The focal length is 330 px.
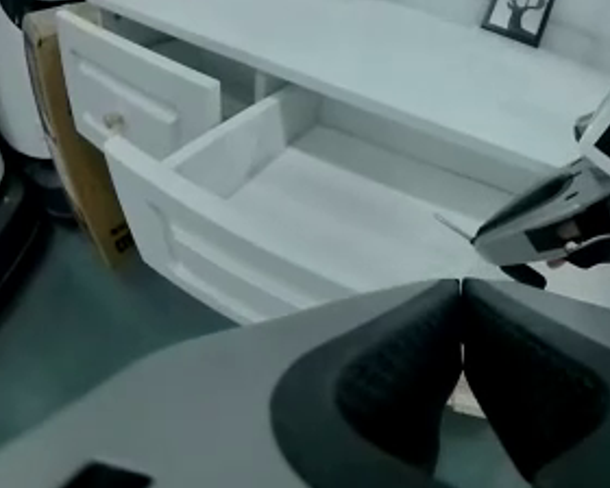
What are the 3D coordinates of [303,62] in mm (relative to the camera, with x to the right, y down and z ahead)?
(-14, -203, 357)

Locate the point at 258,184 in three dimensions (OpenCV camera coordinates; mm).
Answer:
(-57, -68, 415)

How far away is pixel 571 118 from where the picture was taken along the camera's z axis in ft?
1.072

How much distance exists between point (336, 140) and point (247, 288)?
281mm

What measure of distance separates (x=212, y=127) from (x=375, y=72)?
0.198m

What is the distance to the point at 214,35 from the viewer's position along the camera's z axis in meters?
0.382

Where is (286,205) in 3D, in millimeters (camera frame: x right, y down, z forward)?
(-21, -42, 395)

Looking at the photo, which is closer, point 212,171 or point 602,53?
point 212,171

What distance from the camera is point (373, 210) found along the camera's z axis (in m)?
0.396

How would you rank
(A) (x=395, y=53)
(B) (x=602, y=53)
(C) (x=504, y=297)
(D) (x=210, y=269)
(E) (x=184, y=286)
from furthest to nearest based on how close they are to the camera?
(B) (x=602, y=53)
(A) (x=395, y=53)
(E) (x=184, y=286)
(D) (x=210, y=269)
(C) (x=504, y=297)

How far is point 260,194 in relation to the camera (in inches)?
15.93

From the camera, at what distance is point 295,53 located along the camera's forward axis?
1.221 ft

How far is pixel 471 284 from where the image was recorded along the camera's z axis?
3.99 inches

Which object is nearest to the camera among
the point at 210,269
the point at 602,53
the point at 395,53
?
the point at 210,269

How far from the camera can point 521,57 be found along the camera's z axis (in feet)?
1.600

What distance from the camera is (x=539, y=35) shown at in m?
0.518

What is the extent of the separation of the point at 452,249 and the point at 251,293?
21.6 centimetres

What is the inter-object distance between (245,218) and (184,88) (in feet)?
0.705

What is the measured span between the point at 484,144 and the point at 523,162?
0.147 feet

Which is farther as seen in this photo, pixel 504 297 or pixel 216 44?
pixel 216 44

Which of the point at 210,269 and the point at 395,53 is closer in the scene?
the point at 210,269

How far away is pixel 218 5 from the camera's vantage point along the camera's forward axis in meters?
0.479

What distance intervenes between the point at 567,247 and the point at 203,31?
1.521 ft
